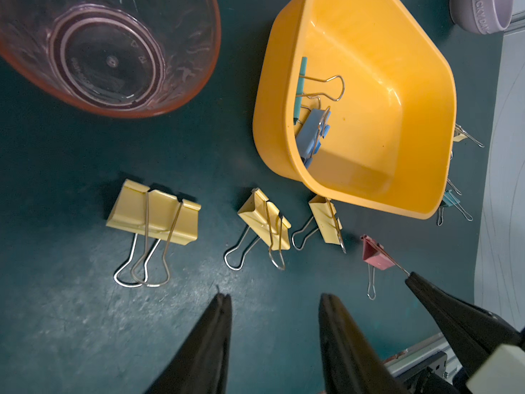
(1) Figure out the distance from the fingertips to the pale yellow binder clip located at <145, 208>. Report lengths in metres.
Solution: 0.100 m
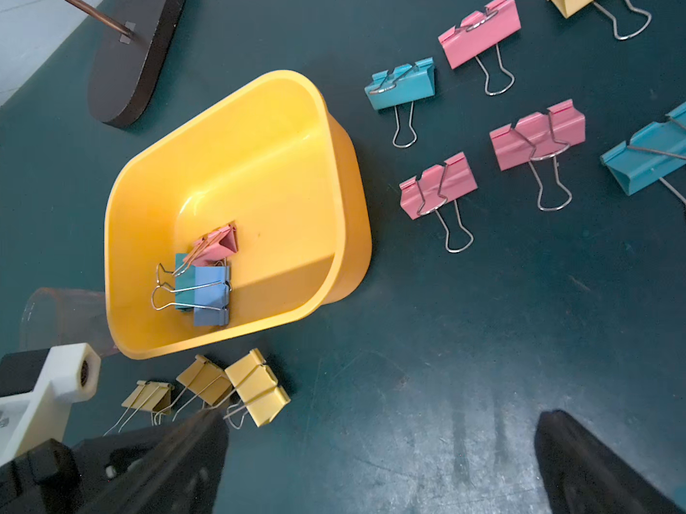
(2) Figure out the distance from the fingertips to the blue clip located at <408, 85>. Report lengths in metres.
Solution: 0.225 m
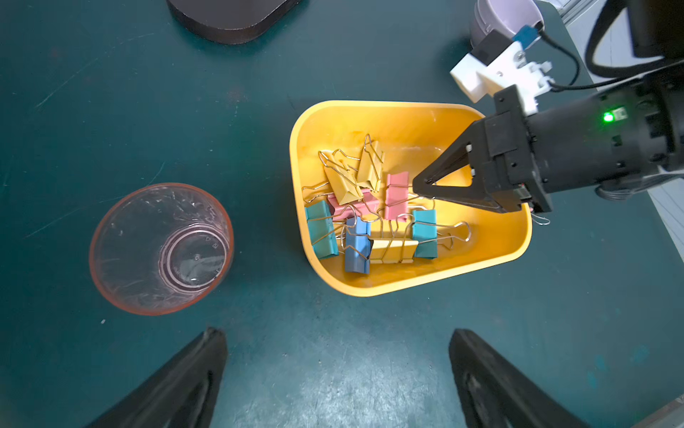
(3) Figure out the distance from the fingertips to the pink binder clip located at <367, 205>. Report lengths in metres.
Solution: 0.165 m
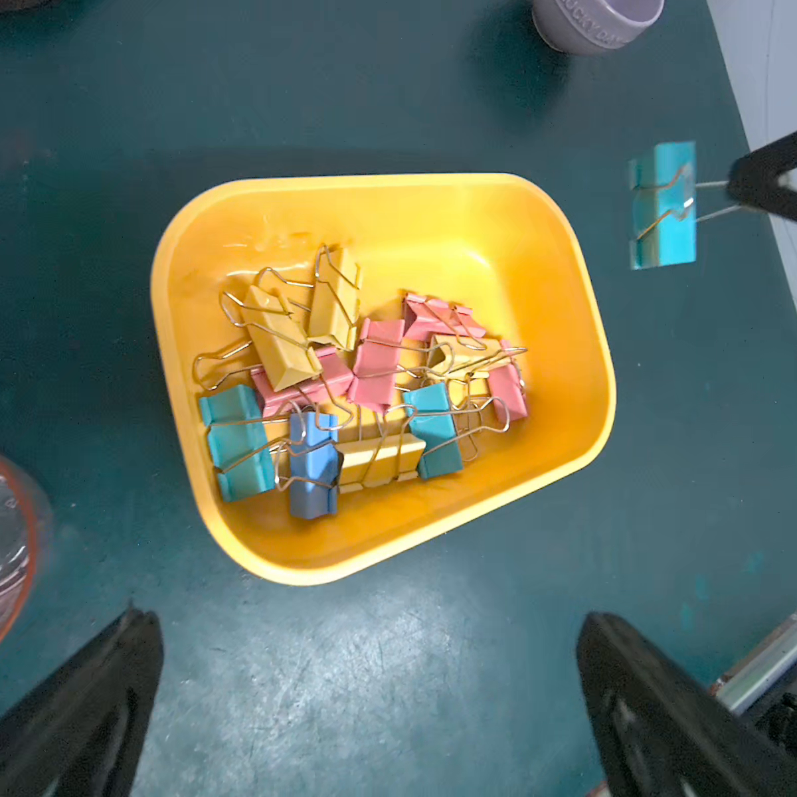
(4) Figure out the distance from the fingertips to the yellow clip located at <335, 297>. Report lengths in metres.
Solution: 0.182 m
